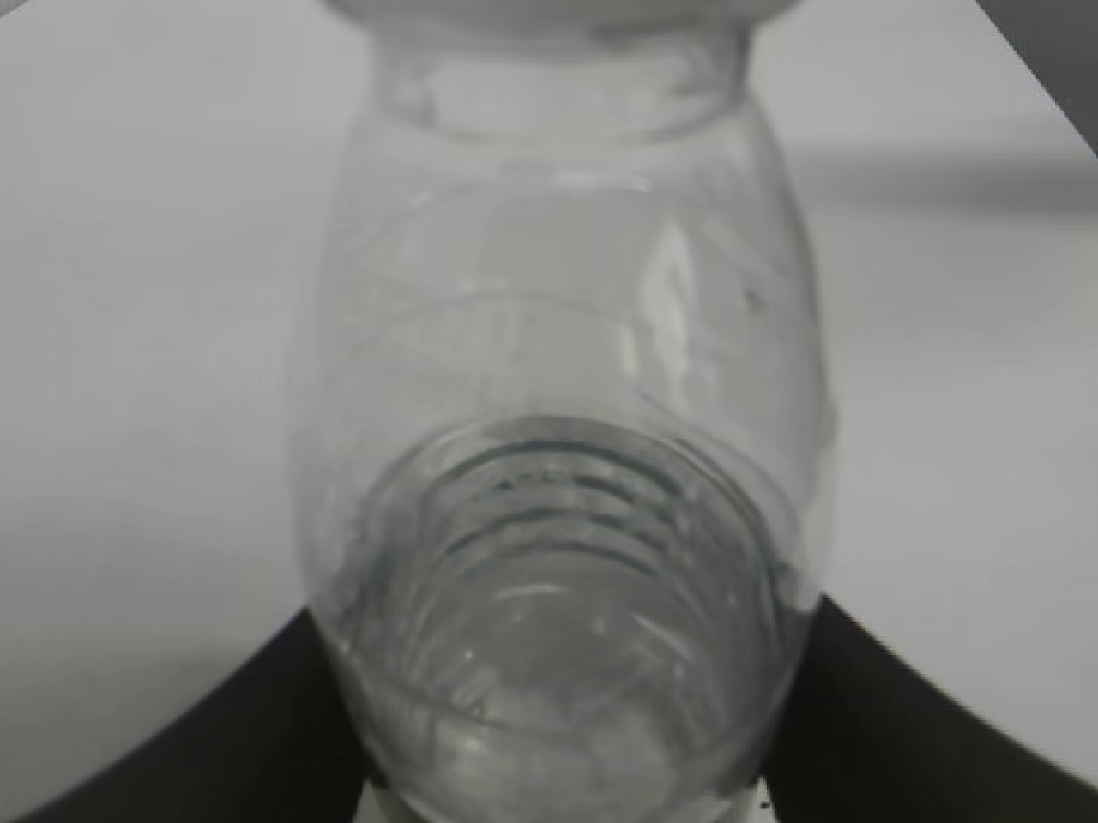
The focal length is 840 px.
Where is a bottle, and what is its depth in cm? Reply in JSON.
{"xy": [561, 420], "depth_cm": 23.8}
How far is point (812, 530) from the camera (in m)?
0.211
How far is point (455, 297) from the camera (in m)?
0.290
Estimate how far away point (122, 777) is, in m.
0.072
